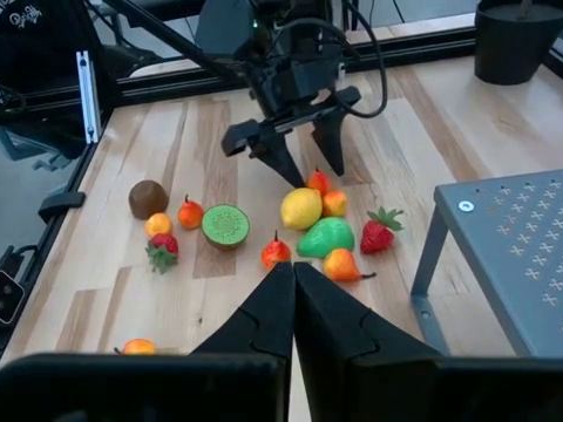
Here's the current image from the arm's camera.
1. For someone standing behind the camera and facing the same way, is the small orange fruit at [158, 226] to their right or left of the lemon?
Left.
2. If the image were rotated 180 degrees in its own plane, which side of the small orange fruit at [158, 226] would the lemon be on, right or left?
Left.
